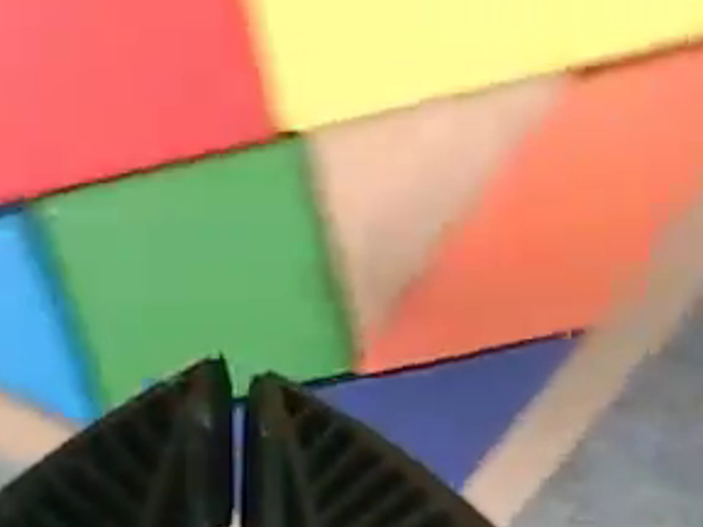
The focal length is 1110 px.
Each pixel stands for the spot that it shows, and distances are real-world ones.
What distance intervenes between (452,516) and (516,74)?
0.06m

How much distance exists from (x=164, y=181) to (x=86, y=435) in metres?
0.05

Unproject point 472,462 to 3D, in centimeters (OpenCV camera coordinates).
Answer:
(1.8, 3.0, 16.9)

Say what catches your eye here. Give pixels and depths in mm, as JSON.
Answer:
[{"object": "pale wedge", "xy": [411, 174], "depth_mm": 147}, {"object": "red triangle", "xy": [57, 3], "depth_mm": 134}]

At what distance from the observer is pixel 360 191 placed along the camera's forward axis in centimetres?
14.8

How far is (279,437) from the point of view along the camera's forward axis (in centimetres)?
11.5

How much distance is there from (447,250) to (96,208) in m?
0.05

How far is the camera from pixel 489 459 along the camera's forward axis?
0.557 feet

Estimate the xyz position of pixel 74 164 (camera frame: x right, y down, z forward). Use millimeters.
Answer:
(-36, -13, 143)

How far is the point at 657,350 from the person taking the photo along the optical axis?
170mm

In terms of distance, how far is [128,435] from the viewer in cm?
11.2

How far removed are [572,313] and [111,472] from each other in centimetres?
7.4

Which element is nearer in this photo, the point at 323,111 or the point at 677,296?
the point at 323,111

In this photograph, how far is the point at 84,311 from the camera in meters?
0.15

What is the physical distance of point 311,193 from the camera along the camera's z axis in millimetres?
148

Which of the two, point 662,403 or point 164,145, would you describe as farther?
point 662,403

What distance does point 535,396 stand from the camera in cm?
16.5
